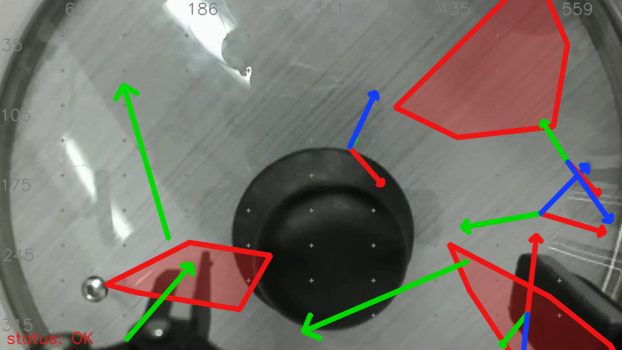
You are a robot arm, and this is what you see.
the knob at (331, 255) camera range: 6.2 inches
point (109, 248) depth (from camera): 8.6 inches
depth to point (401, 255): 6.3 inches
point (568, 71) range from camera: 8.2 inches
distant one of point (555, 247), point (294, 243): point (555, 247)
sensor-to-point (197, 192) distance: 8.5 inches
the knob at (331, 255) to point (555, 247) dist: 4.2 inches
